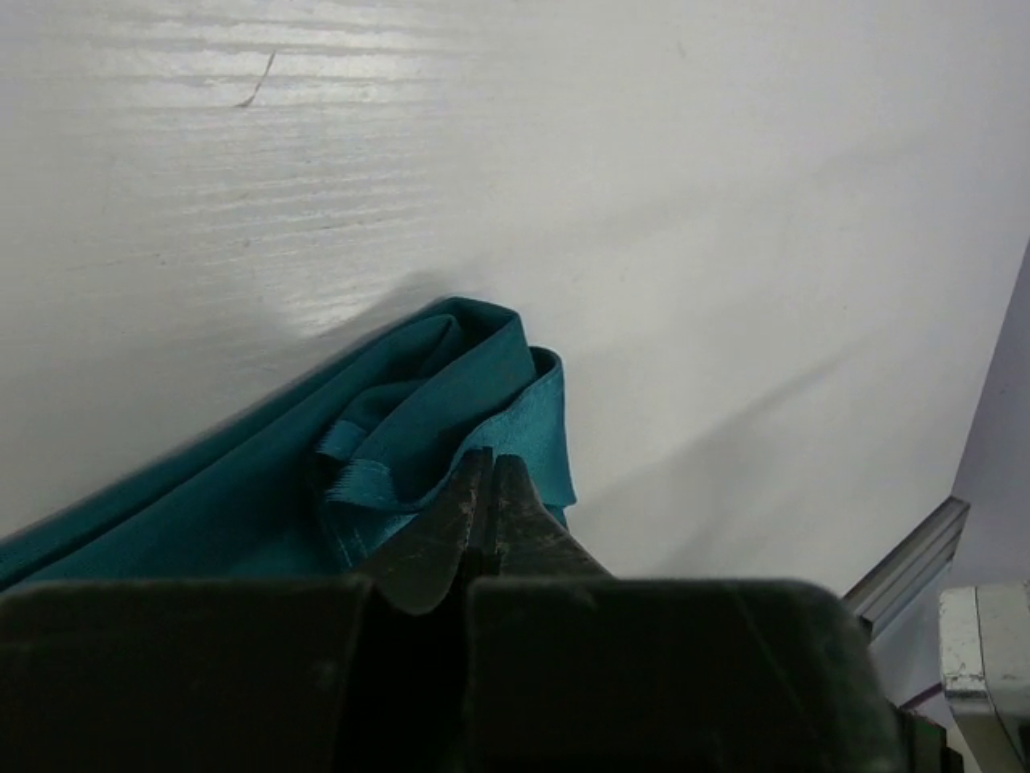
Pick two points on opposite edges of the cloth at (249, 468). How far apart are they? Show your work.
Real span ≈ 11.7 cm
Edges: (67, 510), (563, 397)
Span in pixels = √((563 − 67)² + (510 − 397)²) = 509 px
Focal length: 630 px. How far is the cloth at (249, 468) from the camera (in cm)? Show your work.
Depth = focal length × real span / span in pixels = 630 × 11.7 / 509 = 14.5 cm
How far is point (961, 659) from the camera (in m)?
0.154
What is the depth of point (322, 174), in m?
0.131
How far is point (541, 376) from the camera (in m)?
0.175
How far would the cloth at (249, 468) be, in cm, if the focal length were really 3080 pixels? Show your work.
Depth = focal length × real span / span in pixels = 3080 × 11.7 / 509 = 70.8 cm
